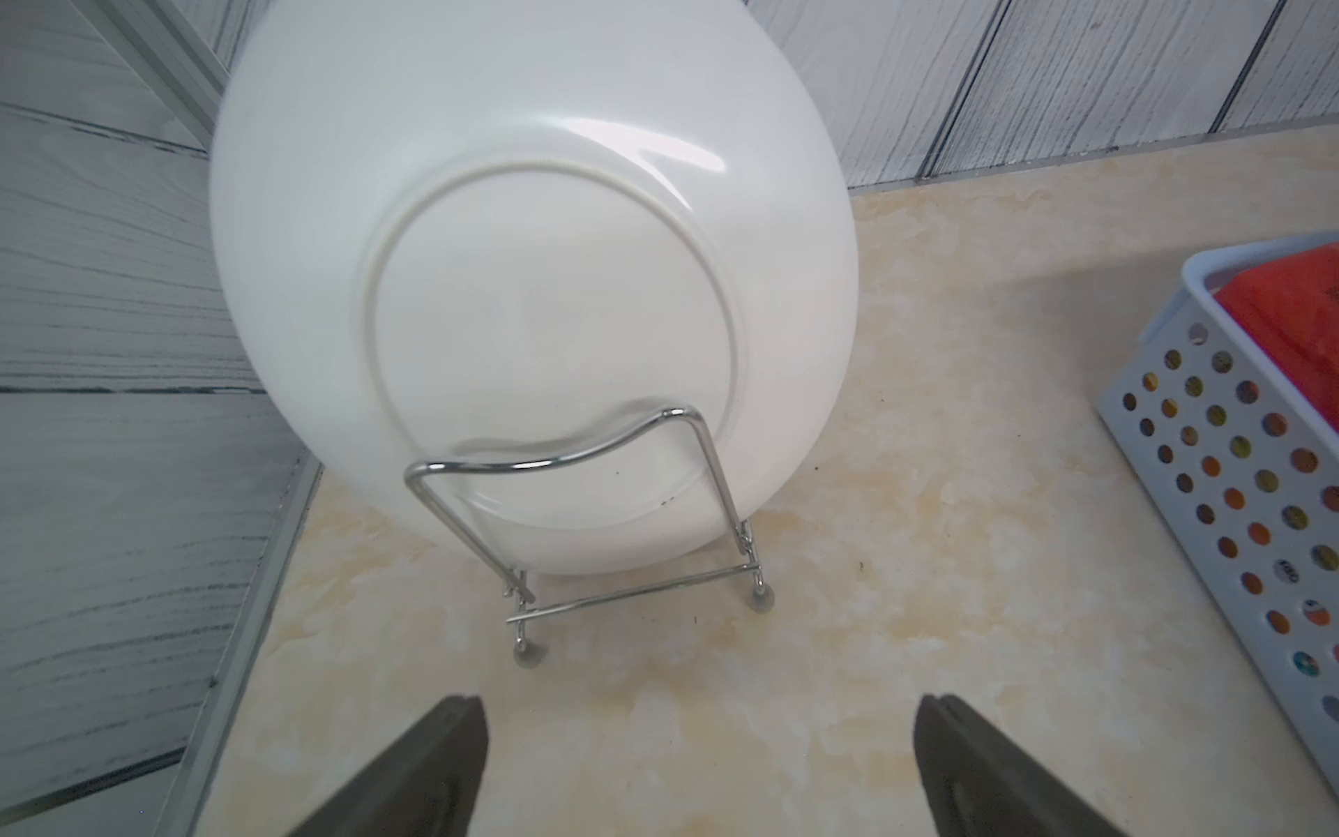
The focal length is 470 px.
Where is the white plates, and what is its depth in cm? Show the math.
Position in the image: (535, 291)
Edges: (220, 269), (856, 269)
Size in the image = 856 - 220 = 636 px
True size: about 18.2 cm
Depth = focal length * true size / size in the image = 470 * 18.2 / 636 = 13.4 cm
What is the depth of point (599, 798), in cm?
19.6
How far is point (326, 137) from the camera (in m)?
0.108
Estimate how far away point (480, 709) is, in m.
0.093
